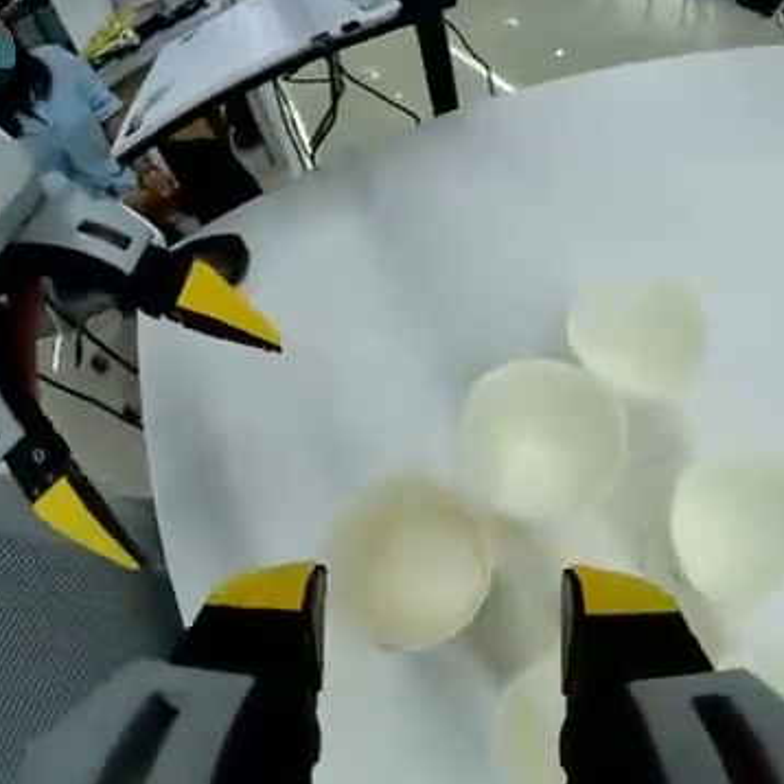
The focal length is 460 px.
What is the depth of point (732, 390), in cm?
26.0
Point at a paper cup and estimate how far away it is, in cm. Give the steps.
Location: (542, 432)
Edges: (458, 440), (625, 440)
Apparent size = 625 - 458 = 167 px
Physical size ≈ 7.2 cm
Distance = focal length × physical size / apparent size = 460 × 7.2 / 167 = 19.8 cm
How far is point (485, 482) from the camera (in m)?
0.184
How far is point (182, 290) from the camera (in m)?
0.169
